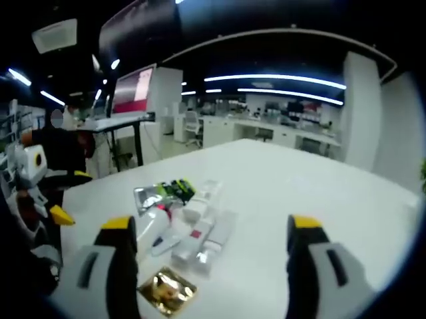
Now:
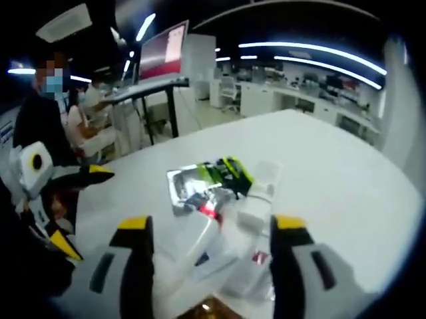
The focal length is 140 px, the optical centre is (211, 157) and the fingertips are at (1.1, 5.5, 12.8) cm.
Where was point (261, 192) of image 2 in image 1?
[200, 197]
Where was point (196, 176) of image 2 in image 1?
[155, 192]
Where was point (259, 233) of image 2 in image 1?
[196, 222]
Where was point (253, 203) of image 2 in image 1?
[194, 204]
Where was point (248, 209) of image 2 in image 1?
[189, 207]
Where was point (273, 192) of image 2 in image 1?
[210, 197]
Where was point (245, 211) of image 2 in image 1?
[187, 208]
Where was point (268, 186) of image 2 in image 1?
[206, 193]
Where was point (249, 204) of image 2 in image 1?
[190, 204]
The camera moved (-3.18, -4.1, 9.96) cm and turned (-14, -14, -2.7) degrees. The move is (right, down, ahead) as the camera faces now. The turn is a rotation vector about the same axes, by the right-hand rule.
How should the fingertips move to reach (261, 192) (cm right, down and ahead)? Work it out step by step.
Same point in image 1: (200, 197)
Lens distortion: small
Without the rotation = (200, 197) rotated by (14, 14, 2.7) degrees = (233, 162)
Parallax in y = 162 - 192 = -30 px
Pixels from centre = 162 - 157 = 5 px
Depth = (focal length × move down - pixels from centre × move ahead) / parallax = (140 × (-4.1) - 5 × 9.96) / (-30) = (-574 - 49.8) / (-30) = -623.8 / (-30) = 20.8 cm
Right of the camera ≈ 7.9 cm
Down from the camera ≈ 5.6 cm
Offset = (right, down, depth) - fingertips = (7.9, 5.6, 20.8) - (1.1, 5.5, 12.8) = (6.8, 0.1, 8.0) cm
Between the fingers? no
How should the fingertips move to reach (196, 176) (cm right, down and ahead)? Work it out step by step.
Same point in image 1: (155, 192)
Lens distortion: too large to triangulate
Estimated depth ≈ 27.7 cm
Right of the camera = (x - centre x) × depth / focal length = (196 - 211) × 27.7 / 140 = -3.0 cm
Down from the camera = (y - centre y) × depth / focal length = (176 - 157) × 27.7 / 140 = 3.8 cm
Offset = (right, down, depth) - fingertips = (-3.0, 3.8, 27.7) - (1.1, 5.5, 12.8) = (-4.1, -1.7, 14.9) cm
Between the fingers? no
